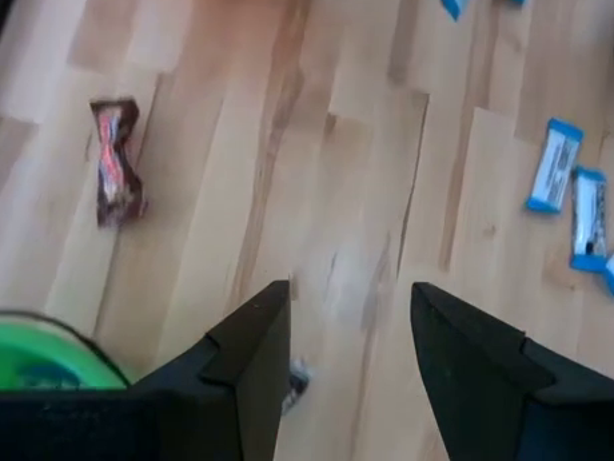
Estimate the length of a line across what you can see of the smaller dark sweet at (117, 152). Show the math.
Real size ≈ 9.6 cm
Edge pixels: (115, 99), (121, 224)
Size in pixels = √((121 - 115)² + (224 - 99)²) = 125 px
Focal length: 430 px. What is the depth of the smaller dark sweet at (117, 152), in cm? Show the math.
Depth = focal length · real size / size in pixels = 430 · 9.6 / 125 = 33.0 cm
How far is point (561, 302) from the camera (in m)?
0.381
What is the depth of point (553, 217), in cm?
39.1
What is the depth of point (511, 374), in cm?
6.3
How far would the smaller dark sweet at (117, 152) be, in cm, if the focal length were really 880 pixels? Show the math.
Depth = focal length · real size / size in pixels = 880 · 9.6 / 125 = 67.6 cm
